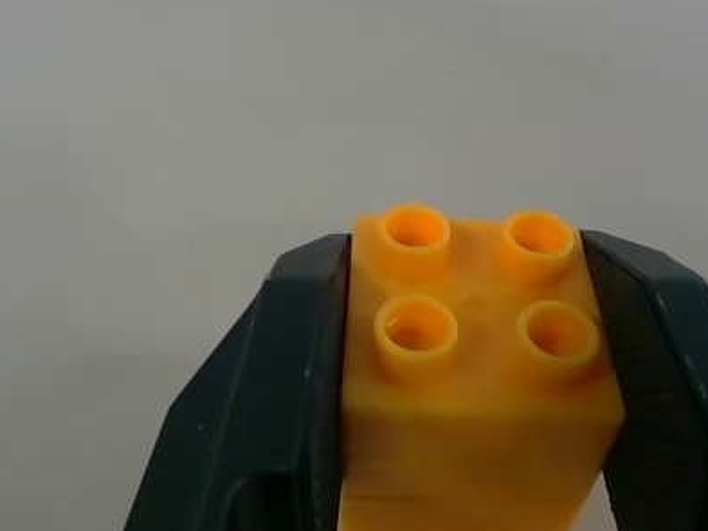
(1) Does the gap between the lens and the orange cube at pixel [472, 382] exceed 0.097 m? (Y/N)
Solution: N
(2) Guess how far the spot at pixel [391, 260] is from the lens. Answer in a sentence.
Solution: From the viewpoint of this photo, the spot at pixel [391, 260] is 0.087 m away.
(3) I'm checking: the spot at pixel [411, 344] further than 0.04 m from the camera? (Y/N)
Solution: Y
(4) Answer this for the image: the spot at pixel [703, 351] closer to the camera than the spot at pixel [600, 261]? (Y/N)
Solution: Y
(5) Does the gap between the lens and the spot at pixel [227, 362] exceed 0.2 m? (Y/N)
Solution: N
